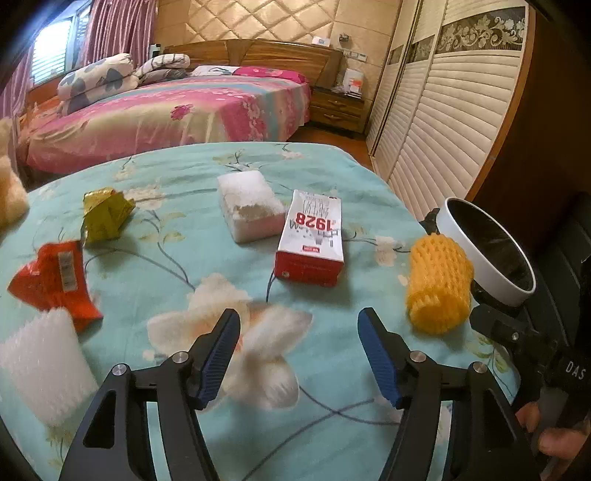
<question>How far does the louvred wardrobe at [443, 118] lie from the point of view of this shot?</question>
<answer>Looks like 0.607 m.</answer>
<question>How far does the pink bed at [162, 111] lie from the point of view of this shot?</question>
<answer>Looks like 0.478 m.</answer>
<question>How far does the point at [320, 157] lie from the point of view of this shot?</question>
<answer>Looks like 0.334 m.</answer>
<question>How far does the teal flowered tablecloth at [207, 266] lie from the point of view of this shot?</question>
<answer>Looks like 0.165 m.</answer>
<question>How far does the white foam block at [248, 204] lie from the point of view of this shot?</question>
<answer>Looks like 0.190 m.</answer>
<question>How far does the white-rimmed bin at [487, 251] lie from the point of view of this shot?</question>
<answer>Looks like 0.306 m.</answer>
